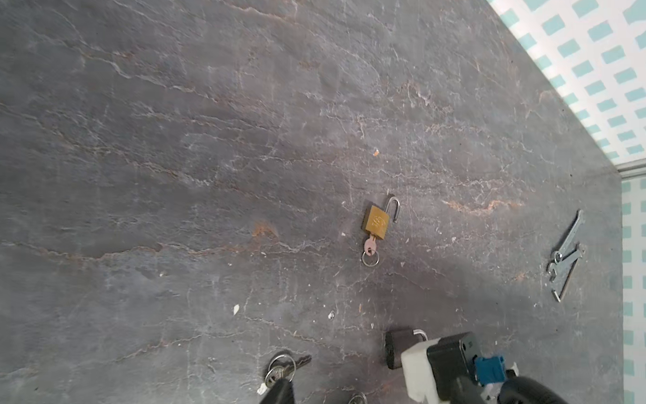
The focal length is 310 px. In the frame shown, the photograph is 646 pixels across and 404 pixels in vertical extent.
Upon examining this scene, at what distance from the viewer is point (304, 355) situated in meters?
0.26

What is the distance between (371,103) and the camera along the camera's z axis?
333mm

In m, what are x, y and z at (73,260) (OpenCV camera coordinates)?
(-0.143, 0.033, 0.207)

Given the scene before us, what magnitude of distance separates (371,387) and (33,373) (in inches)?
9.12

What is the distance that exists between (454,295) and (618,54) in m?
0.54

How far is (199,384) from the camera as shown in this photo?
22.2 centimetres

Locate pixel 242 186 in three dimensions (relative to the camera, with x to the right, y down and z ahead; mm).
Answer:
(-61, -11, 258)

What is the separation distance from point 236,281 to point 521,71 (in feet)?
1.79

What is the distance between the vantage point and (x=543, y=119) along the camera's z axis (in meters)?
0.52

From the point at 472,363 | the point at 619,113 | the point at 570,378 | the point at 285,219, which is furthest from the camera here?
the point at 619,113

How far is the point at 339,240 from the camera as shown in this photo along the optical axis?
29.0 centimetres

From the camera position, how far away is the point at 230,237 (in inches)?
9.75

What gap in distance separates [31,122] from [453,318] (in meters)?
0.38

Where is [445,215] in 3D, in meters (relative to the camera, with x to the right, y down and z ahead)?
(0.149, 0.015, 0.361)

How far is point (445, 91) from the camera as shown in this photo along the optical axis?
0.40 meters

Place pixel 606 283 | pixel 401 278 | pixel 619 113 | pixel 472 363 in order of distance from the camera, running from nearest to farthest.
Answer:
pixel 472 363
pixel 401 278
pixel 606 283
pixel 619 113

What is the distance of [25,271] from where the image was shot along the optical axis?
0.648 ft

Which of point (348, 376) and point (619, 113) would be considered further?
point (619, 113)

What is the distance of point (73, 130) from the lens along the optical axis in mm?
218

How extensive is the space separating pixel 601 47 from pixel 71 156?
75.3 cm

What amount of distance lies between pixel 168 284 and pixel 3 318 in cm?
7.4

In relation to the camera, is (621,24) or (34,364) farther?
(621,24)

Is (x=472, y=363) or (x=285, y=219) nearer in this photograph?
(x=472, y=363)
